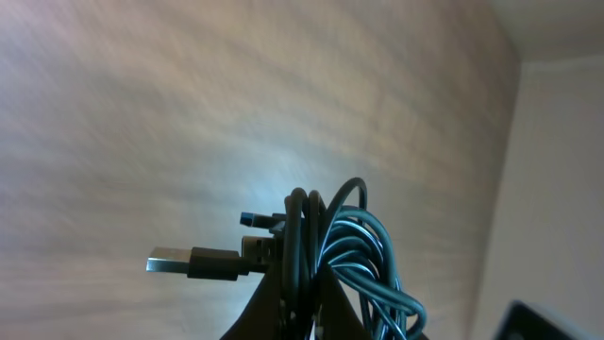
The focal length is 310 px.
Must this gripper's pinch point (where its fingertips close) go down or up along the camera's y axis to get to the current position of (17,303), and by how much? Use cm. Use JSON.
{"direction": "down", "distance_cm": 4.6}

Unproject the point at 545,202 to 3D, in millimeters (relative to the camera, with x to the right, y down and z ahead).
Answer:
(563, 73, 701)

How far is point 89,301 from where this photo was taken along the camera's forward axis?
0.677 feet

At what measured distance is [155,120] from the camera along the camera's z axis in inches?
8.73

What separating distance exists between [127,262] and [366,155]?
0.283 meters

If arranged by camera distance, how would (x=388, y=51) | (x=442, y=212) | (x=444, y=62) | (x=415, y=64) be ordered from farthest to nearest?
(x=442, y=212) > (x=444, y=62) > (x=415, y=64) > (x=388, y=51)

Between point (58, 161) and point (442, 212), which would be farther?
point (442, 212)

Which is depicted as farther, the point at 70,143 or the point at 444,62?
the point at 444,62

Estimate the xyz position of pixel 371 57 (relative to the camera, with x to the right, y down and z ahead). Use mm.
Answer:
(85, -140, 377)

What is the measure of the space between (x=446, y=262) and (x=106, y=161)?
604 mm

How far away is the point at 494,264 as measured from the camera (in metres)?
0.755

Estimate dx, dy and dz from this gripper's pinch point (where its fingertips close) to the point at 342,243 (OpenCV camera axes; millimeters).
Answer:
(15, -7, 17)

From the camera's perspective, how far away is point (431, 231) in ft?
1.772

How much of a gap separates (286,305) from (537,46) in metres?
0.888

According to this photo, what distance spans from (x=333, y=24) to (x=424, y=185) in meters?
0.302

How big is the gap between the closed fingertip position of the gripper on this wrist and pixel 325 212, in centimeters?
2.4

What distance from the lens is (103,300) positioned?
21.2cm

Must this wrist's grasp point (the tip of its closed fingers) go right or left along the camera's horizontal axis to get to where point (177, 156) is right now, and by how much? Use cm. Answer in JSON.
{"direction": "left", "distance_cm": 9.5}

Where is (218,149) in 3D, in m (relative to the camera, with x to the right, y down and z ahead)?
(-0.071, -0.018, 0.257)

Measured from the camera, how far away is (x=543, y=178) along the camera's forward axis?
71.2 centimetres

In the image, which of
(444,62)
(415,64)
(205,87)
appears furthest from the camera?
(444,62)

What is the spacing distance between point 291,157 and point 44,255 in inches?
8.01

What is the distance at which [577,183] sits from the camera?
2.189 ft

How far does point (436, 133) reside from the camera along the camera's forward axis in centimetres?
51.0

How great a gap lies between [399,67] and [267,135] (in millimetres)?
238

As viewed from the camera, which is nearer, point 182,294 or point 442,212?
point 182,294

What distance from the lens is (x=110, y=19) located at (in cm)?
19.7
